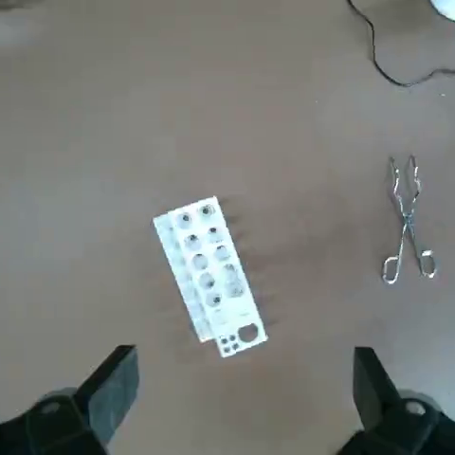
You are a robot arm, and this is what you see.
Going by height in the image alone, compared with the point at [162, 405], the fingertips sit higher.
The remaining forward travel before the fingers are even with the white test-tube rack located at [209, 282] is 354mm.
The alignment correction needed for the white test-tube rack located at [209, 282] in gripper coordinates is 79mm to the left and 65mm down.
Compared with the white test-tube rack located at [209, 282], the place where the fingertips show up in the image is lower.
